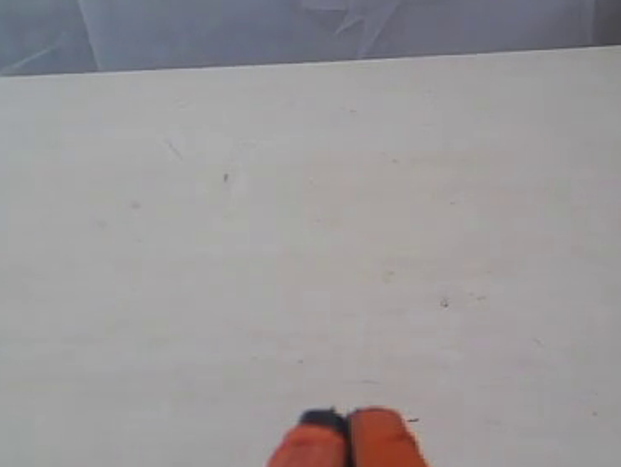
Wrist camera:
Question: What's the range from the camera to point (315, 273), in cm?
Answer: 43.3 cm

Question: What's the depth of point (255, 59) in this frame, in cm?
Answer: 74.2 cm

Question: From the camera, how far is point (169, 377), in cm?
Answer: 38.1 cm

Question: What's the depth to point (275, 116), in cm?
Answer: 58.3 cm

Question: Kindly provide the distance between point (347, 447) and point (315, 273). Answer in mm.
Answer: 332 mm

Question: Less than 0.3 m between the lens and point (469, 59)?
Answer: No

